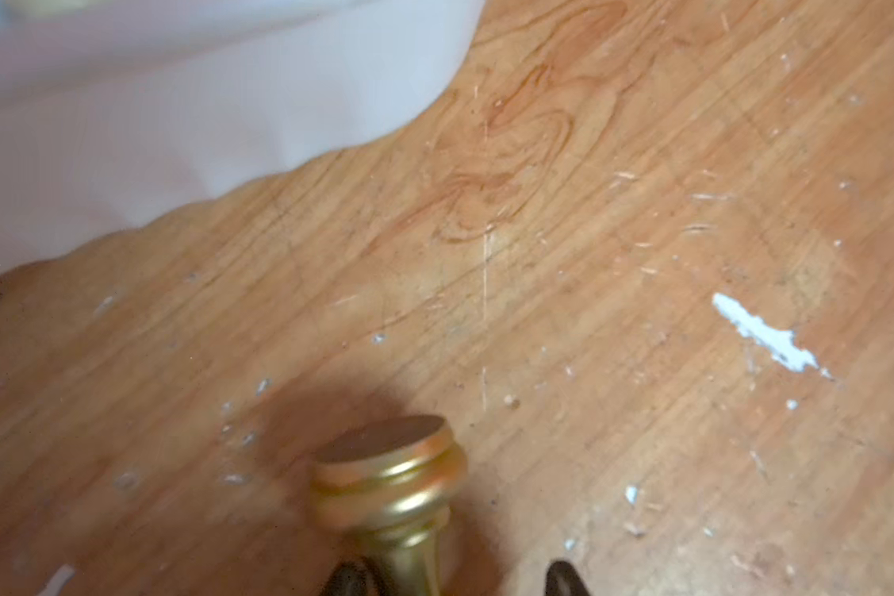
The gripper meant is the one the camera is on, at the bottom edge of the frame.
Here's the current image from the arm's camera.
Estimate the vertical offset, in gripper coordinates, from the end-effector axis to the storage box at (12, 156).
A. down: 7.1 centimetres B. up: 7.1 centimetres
B
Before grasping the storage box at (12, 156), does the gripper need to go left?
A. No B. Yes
B
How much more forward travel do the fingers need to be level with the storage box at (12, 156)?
0.7 centimetres
